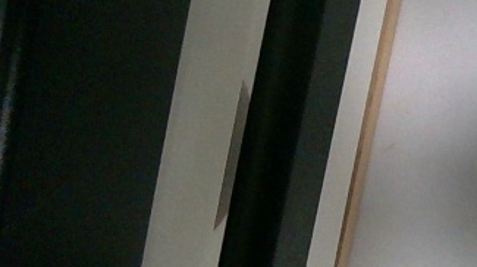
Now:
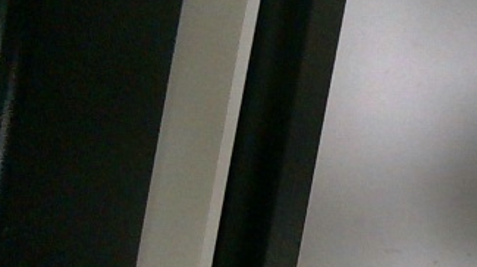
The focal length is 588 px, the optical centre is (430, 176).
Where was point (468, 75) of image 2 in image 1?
out of view
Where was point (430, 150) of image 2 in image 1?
out of view
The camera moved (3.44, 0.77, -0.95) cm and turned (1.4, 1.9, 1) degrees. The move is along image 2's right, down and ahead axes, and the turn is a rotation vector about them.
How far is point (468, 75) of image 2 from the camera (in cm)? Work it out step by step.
Match in image 1: out of view, so can't triangulate
Depth ≈ 23.4 cm
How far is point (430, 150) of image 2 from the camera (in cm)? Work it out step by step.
Match in image 1: out of view, so can't triangulate
Depth ≈ 23.7 cm
